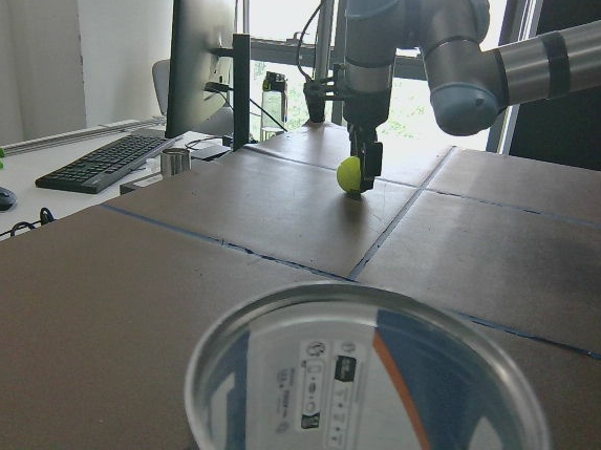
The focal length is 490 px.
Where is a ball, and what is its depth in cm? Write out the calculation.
Location: (348, 172)
Edge pixels: (348, 157), (348, 192)
Size in the image = 192 - 157 = 35 px
Physical size ≈ 6.0 cm
Distance from the camera = focal length * physical size / size in the image = 490 * 6.0 / 35 = 84.0 cm
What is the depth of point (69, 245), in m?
0.604
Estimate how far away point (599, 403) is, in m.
0.412
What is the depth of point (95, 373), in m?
0.402
